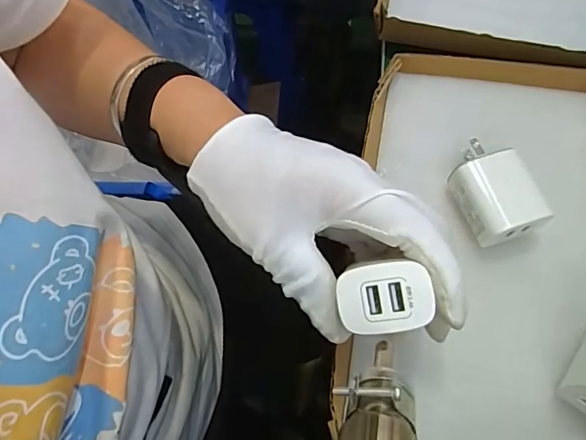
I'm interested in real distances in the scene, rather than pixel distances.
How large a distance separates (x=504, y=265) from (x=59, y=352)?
0.789 ft

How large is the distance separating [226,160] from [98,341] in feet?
0.412

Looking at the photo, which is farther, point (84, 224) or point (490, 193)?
point (490, 193)

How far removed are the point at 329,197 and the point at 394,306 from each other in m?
0.054

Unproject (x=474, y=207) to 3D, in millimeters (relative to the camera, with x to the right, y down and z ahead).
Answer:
(103, -7, 259)

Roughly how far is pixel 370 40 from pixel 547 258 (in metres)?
0.856

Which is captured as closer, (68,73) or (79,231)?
(79,231)

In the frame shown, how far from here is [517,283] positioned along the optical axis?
0.265 meters

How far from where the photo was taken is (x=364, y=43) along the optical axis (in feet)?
3.379

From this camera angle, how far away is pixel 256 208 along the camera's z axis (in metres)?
0.205

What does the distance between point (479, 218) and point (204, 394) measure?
26.5 centimetres

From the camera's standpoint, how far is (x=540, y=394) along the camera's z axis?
242mm

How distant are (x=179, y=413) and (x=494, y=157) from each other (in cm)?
28.7

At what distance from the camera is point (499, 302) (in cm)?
26.0

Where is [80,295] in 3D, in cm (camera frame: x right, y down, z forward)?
(-10.1, 3.6, 21.6)

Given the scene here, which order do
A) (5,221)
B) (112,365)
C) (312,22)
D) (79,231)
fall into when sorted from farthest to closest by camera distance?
(312,22) → (112,365) → (79,231) → (5,221)

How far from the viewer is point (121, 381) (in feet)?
0.831

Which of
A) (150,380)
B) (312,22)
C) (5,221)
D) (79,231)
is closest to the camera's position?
(5,221)

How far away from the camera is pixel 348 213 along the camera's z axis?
20.0cm

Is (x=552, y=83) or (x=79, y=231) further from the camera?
(x=552, y=83)

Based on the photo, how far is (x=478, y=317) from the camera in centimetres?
25.7

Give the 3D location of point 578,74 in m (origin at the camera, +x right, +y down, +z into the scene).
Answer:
(0.190, -0.097, 0.304)

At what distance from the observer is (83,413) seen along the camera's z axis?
0.819 ft
